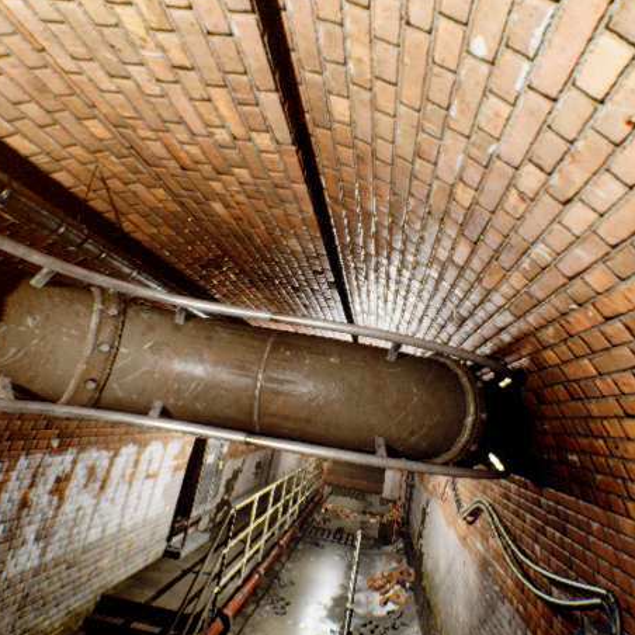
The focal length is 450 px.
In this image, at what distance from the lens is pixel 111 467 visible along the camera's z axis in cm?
579

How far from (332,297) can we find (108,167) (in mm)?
2210

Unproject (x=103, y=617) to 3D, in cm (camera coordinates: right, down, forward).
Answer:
(-262, 370, 588)

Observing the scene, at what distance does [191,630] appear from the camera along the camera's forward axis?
5.88 meters

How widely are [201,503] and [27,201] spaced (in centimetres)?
738

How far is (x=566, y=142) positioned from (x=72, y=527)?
603 cm

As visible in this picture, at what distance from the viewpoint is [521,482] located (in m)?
3.54

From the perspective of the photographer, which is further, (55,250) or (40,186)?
(55,250)

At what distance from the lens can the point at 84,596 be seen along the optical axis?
18.9ft

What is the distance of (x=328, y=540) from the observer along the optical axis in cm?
1382

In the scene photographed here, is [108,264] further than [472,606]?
No

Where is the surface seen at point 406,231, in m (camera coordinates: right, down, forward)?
(0.48, -0.46, 2.36)

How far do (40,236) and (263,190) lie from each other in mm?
1570

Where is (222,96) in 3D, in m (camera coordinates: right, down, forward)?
(-0.34, -0.80, 1.63)

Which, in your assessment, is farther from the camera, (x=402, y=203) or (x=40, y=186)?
(x=40, y=186)

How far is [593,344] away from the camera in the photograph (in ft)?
5.56

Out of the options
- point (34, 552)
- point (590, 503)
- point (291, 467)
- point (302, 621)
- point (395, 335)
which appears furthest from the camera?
point (291, 467)

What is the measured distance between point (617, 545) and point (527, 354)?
100 cm

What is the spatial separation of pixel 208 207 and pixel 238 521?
31.4 ft

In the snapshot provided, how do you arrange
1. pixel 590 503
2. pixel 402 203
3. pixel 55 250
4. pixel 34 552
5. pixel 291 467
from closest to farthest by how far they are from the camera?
pixel 402 203 < pixel 590 503 < pixel 55 250 < pixel 34 552 < pixel 291 467

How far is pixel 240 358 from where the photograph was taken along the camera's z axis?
1913mm

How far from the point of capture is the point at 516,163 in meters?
1.34

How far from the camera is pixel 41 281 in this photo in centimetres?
169
